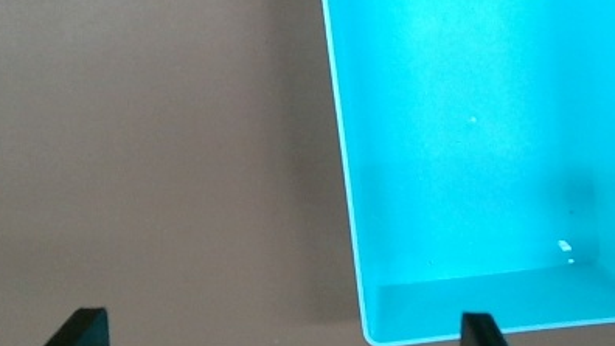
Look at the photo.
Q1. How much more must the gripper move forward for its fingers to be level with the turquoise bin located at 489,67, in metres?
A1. 0.40 m from the fingertips.

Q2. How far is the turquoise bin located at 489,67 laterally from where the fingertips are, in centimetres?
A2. Looks like 16 cm right.

